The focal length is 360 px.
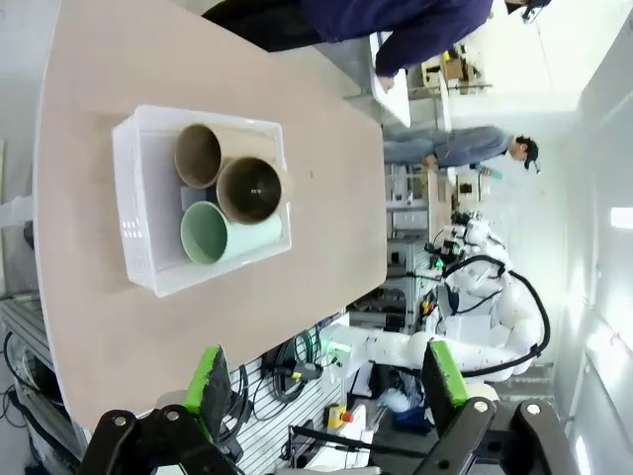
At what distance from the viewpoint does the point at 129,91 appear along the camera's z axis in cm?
39.1

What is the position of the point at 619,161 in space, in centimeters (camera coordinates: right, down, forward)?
(286.7, -76.0, 243.9)

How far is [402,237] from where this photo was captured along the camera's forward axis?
3.405 metres

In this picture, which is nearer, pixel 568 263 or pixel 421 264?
pixel 421 264

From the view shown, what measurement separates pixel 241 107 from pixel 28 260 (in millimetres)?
889

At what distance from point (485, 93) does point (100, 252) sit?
15.626 feet

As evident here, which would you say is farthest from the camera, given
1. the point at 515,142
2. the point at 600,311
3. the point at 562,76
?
the point at 562,76

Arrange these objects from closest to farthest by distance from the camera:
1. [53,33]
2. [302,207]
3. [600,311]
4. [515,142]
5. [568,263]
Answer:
[53,33] → [302,207] → [515,142] → [600,311] → [568,263]

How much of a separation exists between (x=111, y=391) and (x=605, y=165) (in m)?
4.137

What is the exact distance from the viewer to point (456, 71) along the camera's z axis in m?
4.031

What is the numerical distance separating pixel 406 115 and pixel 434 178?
1.371 meters

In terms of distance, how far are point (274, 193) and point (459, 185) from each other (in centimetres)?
353.1

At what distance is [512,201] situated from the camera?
4.130 m

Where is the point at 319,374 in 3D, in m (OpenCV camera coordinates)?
(0.012, 0.403, 1.041)

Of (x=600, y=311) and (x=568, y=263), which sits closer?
(x=600, y=311)

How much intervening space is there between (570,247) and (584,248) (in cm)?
45.1

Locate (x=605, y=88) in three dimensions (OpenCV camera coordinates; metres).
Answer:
(2.988, -1.584, 2.558)

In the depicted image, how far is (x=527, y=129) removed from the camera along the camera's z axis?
3.843 m

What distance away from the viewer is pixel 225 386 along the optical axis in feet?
0.418

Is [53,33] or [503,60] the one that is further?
[503,60]

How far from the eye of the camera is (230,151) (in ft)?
1.439

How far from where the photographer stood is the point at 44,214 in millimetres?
305

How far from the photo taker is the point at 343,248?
3.127 feet
